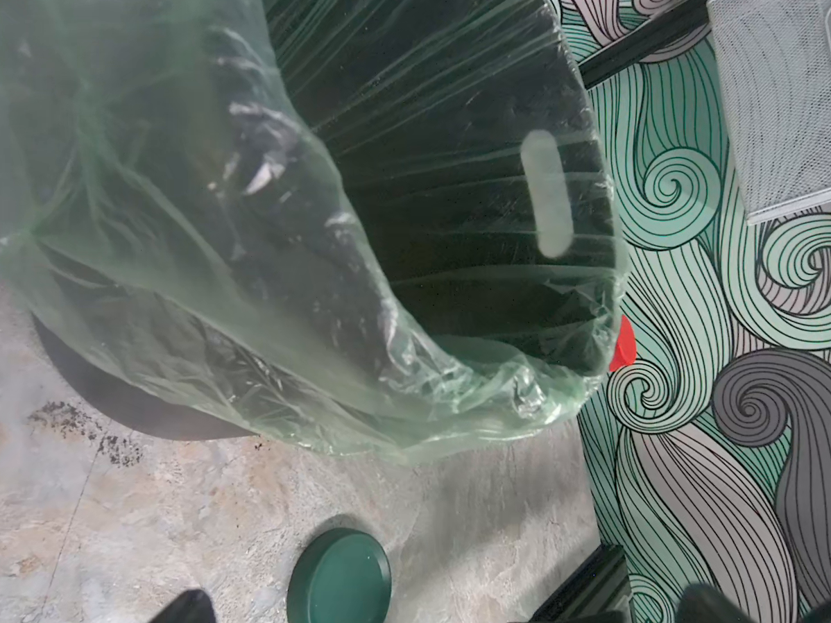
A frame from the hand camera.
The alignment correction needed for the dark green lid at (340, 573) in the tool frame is 7.7 centimeters left and 21.1 centimeters down.
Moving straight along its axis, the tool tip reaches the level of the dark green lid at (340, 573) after 17.1 centimeters.
